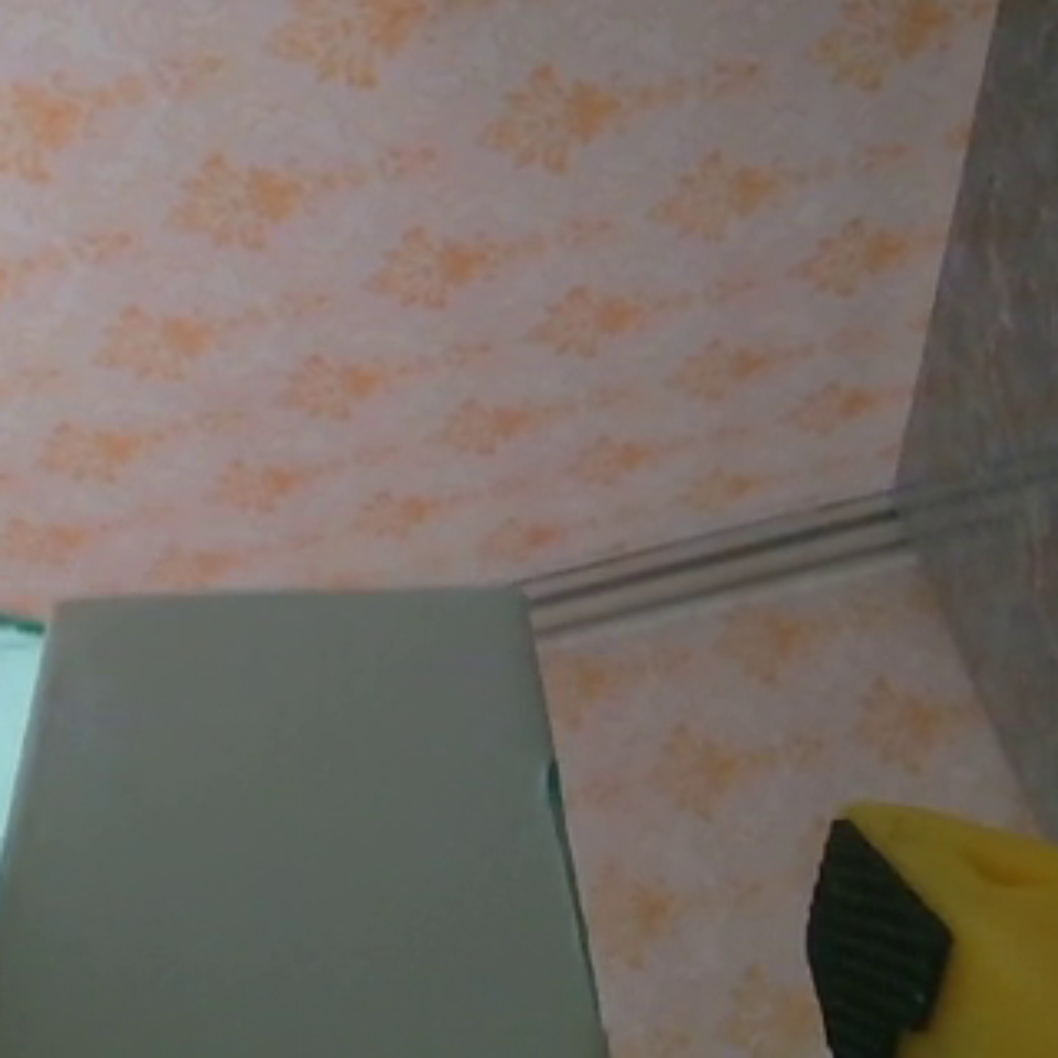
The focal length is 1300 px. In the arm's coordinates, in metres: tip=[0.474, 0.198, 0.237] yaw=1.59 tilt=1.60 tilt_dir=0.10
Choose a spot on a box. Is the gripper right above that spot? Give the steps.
Box: at (282, 930)
Going straight down, the gripper lands at: (372, 859)
Offset right in the image ≈ 0.000 m
Offset up in the image ≈ 0.005 m, after correcting for the viewing angle (in raw pixels, the point is below the landing spot)
Image right, in the arm's axes = (cos(yaw), sin(yaw)) = (cos(1.59), sin(1.59)) = (-0.019, 1.000)
Image up, in the arm's axes = (-sin(yaw), cos(yaw)) = (-1.000, -0.019)
Move = offset right · image right + offset up · image up = 0.000 · (-0.019, 1.000) + 0.005 · (-1.000, -0.019) = (-0.005, 0.000) m
Goal = tip + move = (0.474, 0.198) + (-0.005, 0.000) = (0.469, 0.198) m
Length of the move = √((-0.005)² + 0.000²) = 0.005 m
Lined up (within 0.02 m)? 0.005 < 0.02, so yes
